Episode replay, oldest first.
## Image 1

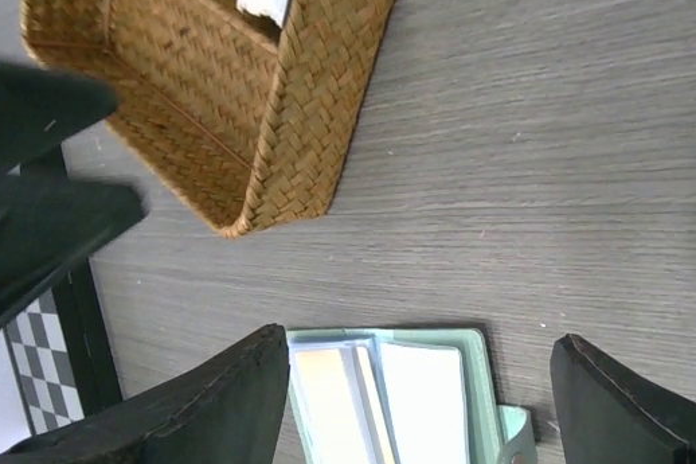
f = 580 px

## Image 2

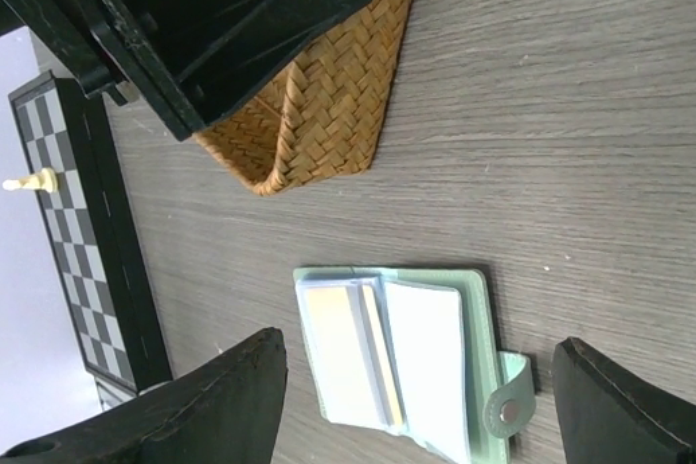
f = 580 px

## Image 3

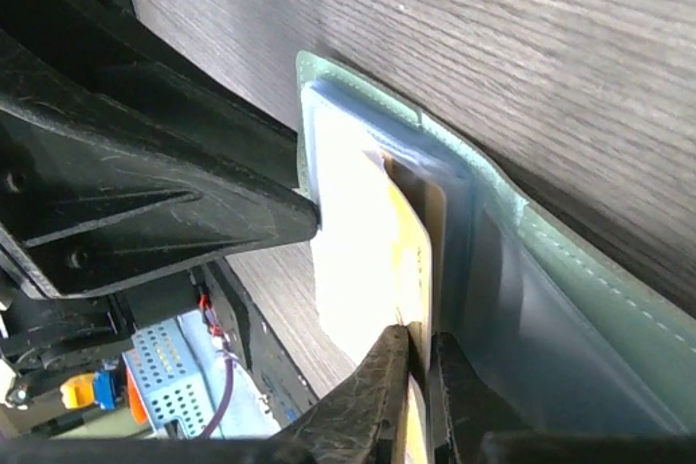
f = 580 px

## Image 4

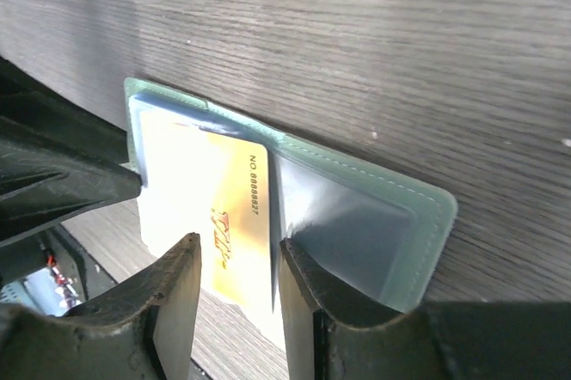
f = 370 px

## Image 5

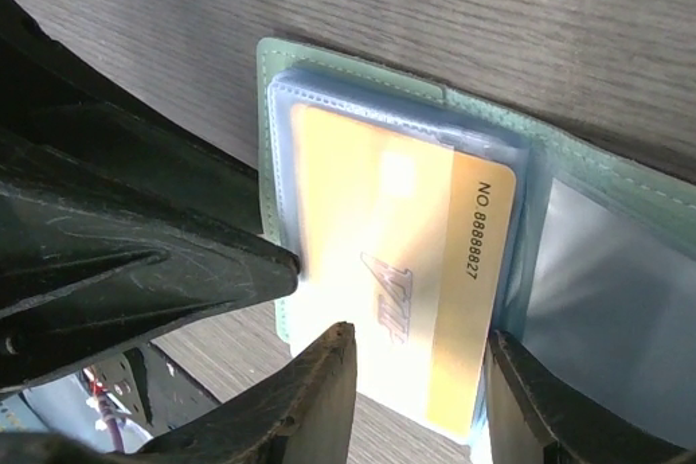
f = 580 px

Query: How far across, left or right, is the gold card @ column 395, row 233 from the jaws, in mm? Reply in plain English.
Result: 5 mm left to line up with the gold card @ column 395, row 233.
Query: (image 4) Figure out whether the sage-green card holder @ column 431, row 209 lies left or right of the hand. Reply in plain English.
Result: Going by the photo, right.
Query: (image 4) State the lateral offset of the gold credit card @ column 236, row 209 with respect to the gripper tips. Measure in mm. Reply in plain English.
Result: Best guess: 1 mm left.
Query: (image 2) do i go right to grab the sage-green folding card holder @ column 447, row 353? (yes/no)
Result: yes
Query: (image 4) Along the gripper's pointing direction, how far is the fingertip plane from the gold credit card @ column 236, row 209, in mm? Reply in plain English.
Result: Roughly 15 mm ahead of the tips.
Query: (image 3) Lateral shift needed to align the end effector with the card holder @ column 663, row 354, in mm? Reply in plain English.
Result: Approximately 43 mm right.
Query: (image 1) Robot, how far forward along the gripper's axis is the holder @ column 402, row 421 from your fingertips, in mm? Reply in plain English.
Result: I'd say 60 mm.
